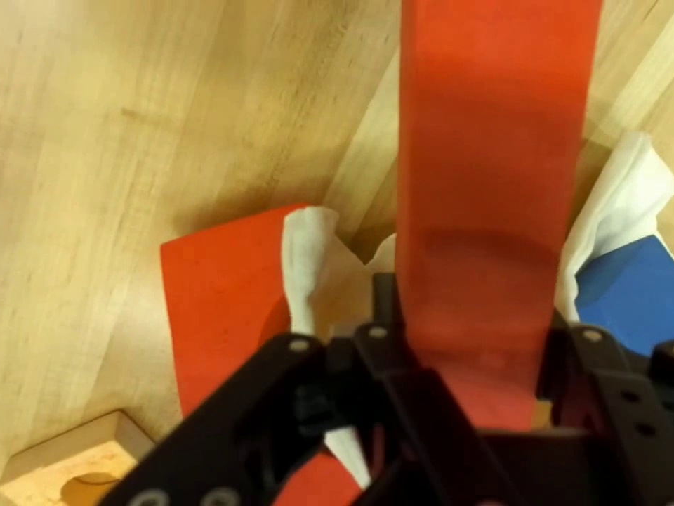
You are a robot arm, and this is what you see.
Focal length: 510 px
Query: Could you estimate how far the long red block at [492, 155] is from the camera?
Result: 111 mm
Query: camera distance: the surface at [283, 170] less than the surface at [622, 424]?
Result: no
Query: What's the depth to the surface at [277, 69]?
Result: 239 mm
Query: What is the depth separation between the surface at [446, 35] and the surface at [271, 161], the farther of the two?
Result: 159 mm
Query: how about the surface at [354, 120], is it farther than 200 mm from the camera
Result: yes
